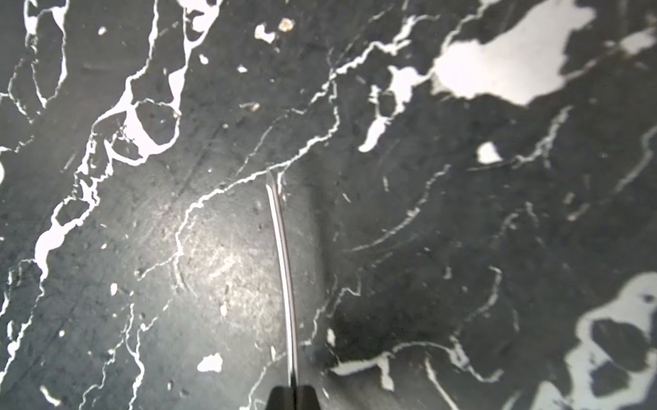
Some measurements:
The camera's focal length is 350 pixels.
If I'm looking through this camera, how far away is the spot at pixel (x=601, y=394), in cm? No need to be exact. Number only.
11
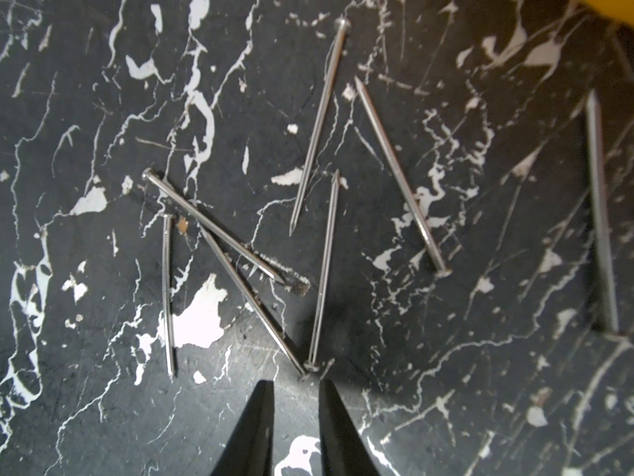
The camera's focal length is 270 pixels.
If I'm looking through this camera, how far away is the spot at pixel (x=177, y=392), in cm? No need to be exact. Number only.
12
